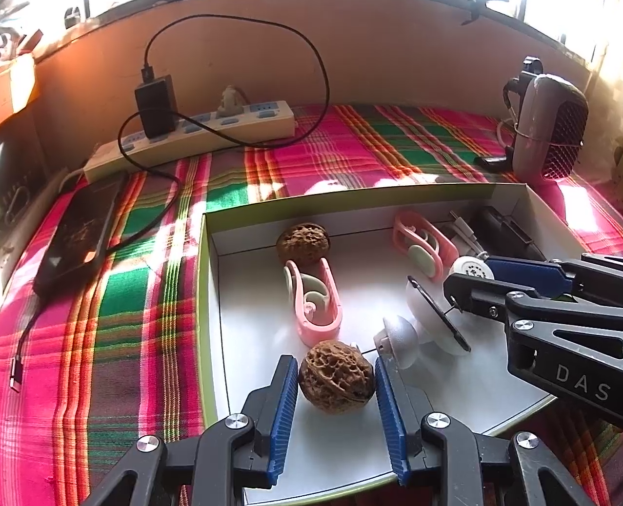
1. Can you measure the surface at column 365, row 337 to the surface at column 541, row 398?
10.6 cm
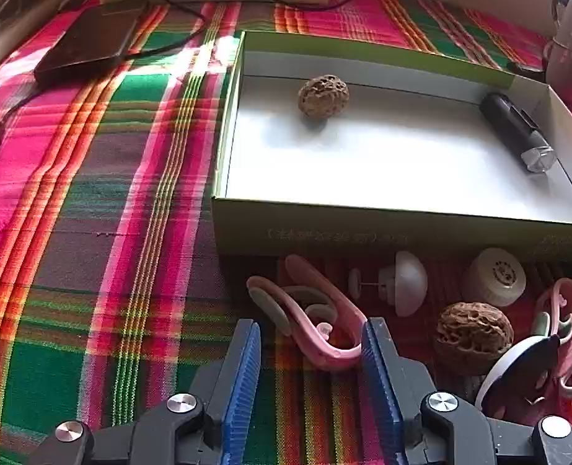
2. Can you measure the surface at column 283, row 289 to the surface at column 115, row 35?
25.8 cm
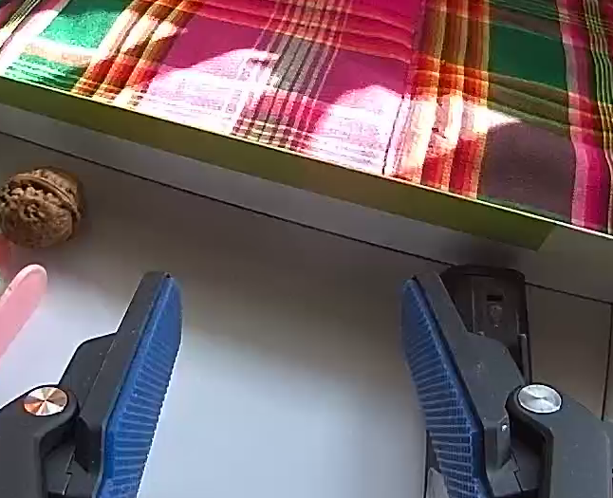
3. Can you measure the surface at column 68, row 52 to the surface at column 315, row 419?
17.5 cm
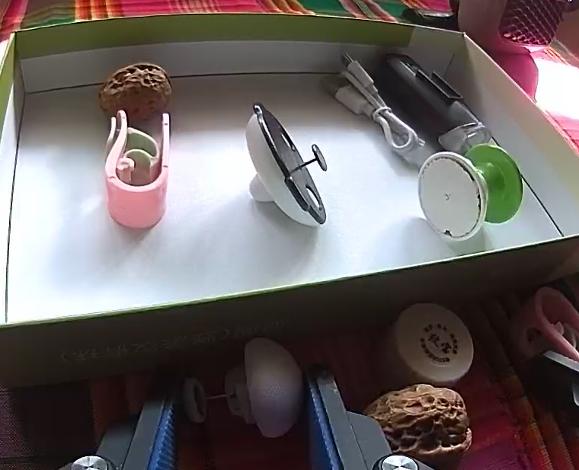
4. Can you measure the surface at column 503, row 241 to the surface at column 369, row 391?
9.9 cm
